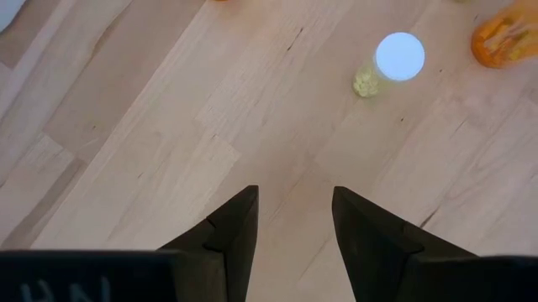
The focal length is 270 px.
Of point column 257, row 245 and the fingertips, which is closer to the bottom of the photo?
point column 257, row 245
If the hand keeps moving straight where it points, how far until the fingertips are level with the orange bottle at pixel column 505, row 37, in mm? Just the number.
114
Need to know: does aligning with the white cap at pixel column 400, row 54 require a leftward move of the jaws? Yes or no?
no
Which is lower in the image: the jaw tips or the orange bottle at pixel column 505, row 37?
the jaw tips
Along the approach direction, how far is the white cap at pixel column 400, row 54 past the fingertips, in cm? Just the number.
6.1
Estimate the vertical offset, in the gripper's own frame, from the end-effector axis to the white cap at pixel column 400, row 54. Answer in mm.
56 up
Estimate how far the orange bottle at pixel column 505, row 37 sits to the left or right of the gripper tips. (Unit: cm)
15.8 to the right
